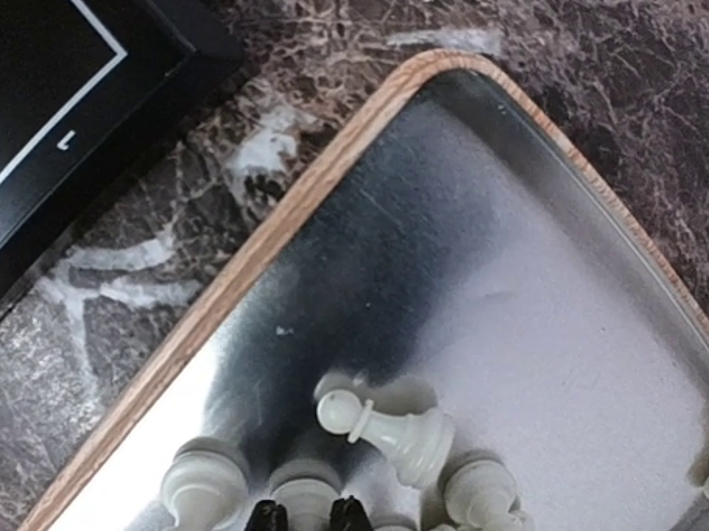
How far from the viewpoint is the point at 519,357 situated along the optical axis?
108mm

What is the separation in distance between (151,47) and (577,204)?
0.08 meters

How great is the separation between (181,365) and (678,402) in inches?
4.64

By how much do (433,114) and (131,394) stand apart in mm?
75

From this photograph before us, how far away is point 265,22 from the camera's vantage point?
90 millimetres

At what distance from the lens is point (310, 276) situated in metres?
0.10

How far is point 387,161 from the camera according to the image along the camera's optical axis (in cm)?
9.6

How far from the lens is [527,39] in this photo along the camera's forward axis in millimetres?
97

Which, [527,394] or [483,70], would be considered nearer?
[483,70]

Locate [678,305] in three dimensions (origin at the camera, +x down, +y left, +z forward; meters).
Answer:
(0.009, -0.071, 0.102)

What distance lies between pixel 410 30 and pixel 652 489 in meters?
0.13

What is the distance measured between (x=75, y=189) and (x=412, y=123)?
60mm

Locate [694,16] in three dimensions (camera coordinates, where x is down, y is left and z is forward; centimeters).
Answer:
(-5.8, -8.2, 10.0)

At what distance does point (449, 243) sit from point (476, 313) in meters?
0.01

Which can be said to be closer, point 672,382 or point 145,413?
point 145,413

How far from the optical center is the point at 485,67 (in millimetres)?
83

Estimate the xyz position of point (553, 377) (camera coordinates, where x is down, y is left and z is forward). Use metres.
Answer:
(0.024, -0.044, 0.110)

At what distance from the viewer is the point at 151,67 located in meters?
0.07

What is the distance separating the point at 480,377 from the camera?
10.7cm

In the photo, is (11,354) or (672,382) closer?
(11,354)

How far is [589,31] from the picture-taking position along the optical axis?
9.8cm
